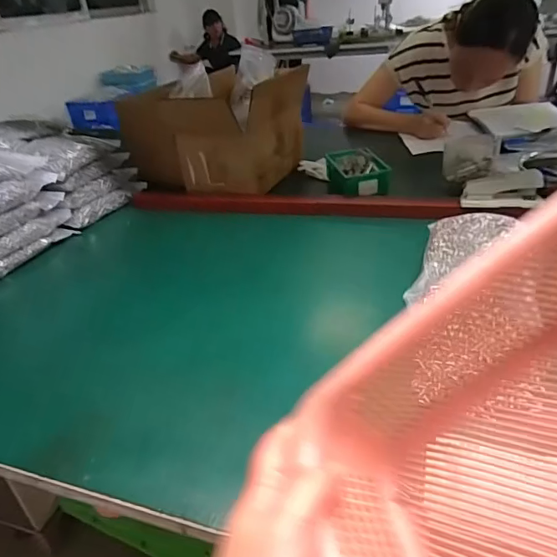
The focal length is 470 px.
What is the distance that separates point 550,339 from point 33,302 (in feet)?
2.51

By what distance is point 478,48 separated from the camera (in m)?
1.12

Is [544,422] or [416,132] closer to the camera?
[544,422]

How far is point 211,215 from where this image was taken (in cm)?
102.0

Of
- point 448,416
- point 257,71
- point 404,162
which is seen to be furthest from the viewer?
point 404,162

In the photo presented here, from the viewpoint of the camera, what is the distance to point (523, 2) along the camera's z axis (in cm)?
103.4

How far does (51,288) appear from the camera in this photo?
81.5 centimetres

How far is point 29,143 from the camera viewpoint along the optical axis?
2.927 feet

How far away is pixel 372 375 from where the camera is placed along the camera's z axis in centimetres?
27.3

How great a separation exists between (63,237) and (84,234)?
0.151 ft

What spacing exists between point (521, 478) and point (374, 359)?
0.345ft

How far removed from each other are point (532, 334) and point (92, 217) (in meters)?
0.86

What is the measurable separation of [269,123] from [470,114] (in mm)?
686

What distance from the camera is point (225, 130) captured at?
2.888 ft

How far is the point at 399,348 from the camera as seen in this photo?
0.27 meters

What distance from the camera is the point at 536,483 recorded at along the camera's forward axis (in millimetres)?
258

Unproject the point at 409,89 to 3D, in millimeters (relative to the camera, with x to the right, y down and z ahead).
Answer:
(368, -530, 1309)

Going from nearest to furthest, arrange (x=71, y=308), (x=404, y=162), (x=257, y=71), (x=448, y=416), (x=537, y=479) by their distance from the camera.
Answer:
(x=537, y=479), (x=448, y=416), (x=71, y=308), (x=257, y=71), (x=404, y=162)

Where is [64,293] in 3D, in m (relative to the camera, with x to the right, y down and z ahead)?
(-0.377, 0.027, 0.821)

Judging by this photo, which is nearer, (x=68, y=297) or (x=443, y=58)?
(x=68, y=297)

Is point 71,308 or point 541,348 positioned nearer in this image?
point 541,348

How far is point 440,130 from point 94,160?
0.82 metres

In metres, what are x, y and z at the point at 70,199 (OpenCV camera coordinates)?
(-0.393, -0.150, 0.881)
